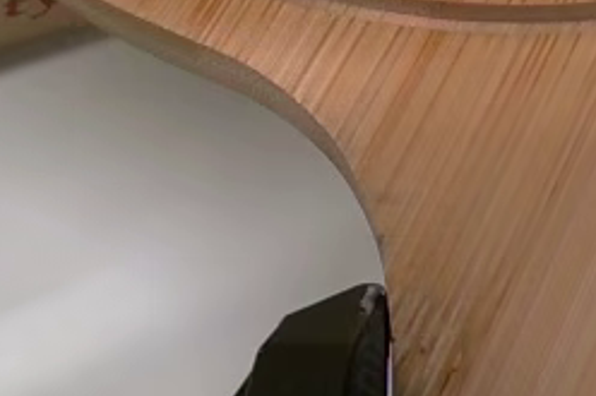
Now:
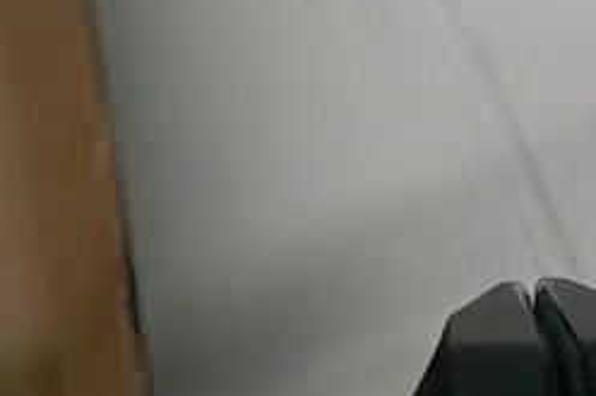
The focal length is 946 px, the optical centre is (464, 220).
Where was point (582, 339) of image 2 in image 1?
on the gripper
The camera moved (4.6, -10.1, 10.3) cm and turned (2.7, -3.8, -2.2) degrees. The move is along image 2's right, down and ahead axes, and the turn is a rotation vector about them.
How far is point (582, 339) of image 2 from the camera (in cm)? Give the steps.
Same point in image 1: it moves with the camera, so can't triangulate
Depth by eye ≈ 7.5 cm
